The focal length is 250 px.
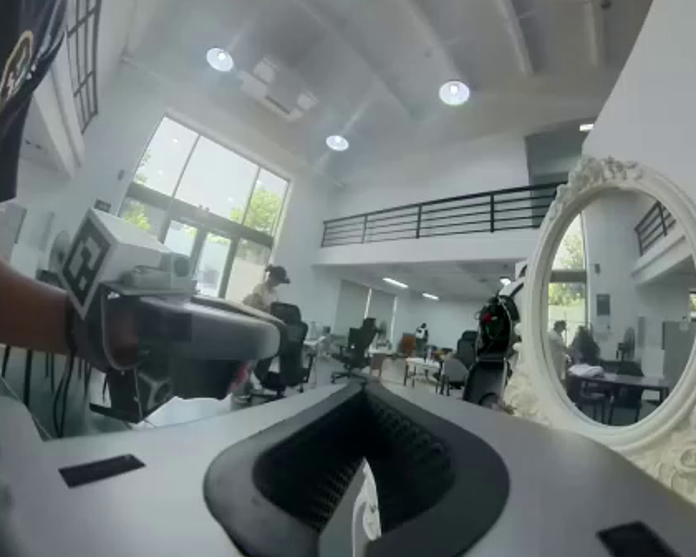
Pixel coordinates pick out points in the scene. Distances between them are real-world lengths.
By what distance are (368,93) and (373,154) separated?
1601mm

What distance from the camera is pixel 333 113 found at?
4509mm

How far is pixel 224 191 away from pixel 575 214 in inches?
226.16

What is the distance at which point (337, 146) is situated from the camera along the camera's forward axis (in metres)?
5.247

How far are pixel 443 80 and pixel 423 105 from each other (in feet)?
2.101

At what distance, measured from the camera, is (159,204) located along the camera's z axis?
4.186 meters

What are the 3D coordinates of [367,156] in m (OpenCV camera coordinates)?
(0.418, -2.909, 5.574)

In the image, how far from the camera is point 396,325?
639.8 centimetres

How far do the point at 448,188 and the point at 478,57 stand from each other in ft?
8.070

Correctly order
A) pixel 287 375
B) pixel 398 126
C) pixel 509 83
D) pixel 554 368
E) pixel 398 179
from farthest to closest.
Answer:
1. pixel 398 179
2. pixel 398 126
3. pixel 509 83
4. pixel 287 375
5. pixel 554 368

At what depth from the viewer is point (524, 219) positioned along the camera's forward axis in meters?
3.469

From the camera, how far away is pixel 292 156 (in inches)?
229.45

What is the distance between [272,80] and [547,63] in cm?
515.9

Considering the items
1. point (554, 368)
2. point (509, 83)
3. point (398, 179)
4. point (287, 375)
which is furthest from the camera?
point (398, 179)

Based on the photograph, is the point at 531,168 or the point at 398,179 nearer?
the point at 531,168

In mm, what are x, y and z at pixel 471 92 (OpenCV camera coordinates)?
(2218, -3431, 3562)

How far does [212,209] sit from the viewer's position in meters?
4.839

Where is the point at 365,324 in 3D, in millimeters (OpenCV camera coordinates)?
(270, 729, 3977)

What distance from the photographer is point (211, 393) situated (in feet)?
0.664

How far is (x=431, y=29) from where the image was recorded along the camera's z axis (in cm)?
269.9

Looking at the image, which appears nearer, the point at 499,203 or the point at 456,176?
the point at 499,203

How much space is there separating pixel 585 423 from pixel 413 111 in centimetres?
527.7

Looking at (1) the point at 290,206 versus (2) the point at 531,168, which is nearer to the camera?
(2) the point at 531,168
